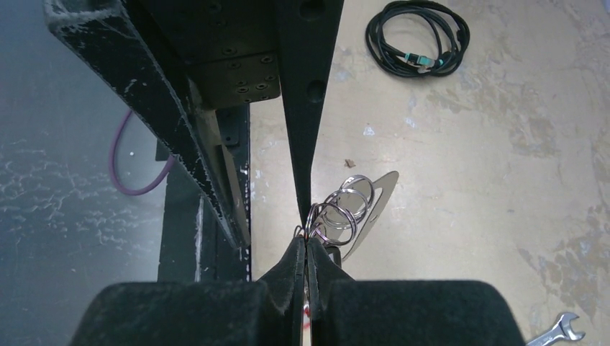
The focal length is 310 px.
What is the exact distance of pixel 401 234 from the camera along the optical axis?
42.3cm

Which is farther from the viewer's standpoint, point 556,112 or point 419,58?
point 556,112

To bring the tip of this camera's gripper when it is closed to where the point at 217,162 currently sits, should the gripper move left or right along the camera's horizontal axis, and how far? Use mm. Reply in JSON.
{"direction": "left", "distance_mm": 41}

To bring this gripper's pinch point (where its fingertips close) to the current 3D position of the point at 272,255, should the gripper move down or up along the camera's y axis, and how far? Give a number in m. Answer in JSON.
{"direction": "down", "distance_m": 0.075}

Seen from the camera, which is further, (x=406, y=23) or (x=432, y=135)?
(x=406, y=23)

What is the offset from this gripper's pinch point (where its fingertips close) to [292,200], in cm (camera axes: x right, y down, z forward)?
(-2.3, 0.6, 28.4)

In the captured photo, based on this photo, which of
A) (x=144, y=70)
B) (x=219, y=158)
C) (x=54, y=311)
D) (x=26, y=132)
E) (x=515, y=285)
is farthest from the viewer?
(x=26, y=132)

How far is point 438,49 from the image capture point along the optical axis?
1.793 feet

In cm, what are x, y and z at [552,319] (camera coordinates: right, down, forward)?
(31.0, 18.2, 39.5)

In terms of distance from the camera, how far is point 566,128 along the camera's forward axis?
505 mm

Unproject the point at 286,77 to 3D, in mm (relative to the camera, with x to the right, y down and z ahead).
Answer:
(-9, -36, 112)

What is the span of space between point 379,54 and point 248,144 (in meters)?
0.271

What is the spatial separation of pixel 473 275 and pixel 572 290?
135 millimetres

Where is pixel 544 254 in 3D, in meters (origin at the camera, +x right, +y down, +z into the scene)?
(0.323, 0.106, 0.426)

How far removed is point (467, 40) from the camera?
53.7 centimetres

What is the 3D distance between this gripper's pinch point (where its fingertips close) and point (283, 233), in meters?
0.273

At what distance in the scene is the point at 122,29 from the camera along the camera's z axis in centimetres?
8.6

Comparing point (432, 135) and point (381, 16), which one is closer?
point (432, 135)

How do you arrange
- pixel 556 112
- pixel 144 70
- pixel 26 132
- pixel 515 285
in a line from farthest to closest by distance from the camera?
pixel 556 112, pixel 26 132, pixel 515 285, pixel 144 70

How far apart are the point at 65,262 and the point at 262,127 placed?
0.303 meters

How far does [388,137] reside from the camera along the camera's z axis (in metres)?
0.477

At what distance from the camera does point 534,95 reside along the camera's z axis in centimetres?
52.5

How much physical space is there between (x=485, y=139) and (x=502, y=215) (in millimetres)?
122

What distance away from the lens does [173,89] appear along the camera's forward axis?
0.107 metres

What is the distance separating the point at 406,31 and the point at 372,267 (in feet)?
1.374

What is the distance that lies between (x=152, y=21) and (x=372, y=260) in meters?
0.371

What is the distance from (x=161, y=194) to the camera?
1.368 ft
